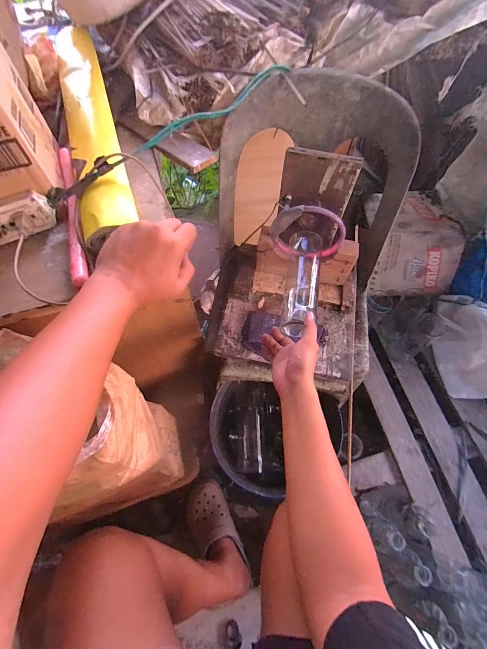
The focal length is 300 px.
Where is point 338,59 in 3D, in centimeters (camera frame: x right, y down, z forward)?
(19.9, -55.4, 62.0)

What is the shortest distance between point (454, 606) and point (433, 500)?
215mm

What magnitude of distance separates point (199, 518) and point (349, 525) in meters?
0.61

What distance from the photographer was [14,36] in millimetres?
514

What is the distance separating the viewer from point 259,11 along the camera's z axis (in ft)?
1.83

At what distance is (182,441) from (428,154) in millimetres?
1312

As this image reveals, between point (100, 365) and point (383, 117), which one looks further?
point (383, 117)

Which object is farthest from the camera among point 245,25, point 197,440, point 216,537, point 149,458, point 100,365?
point 197,440

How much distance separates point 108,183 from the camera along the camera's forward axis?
1.353ft

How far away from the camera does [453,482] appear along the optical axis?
80.9cm

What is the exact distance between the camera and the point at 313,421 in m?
0.43

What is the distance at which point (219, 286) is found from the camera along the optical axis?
766 millimetres

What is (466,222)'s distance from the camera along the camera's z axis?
1.00 metres

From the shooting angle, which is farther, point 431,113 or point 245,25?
point 431,113

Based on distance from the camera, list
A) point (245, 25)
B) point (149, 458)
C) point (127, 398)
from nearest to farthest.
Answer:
point (127, 398), point (149, 458), point (245, 25)

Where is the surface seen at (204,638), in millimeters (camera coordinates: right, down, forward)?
(-97, 778, 733)

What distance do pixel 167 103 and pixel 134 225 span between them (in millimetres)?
329

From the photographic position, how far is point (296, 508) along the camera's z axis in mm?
400

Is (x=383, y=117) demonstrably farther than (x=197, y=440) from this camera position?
No

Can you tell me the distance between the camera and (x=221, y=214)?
68.3cm

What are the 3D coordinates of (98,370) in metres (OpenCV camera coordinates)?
(-0.124, 0.039, 0.252)

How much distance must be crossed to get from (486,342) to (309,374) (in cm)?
68.5

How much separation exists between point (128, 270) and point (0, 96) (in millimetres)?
227
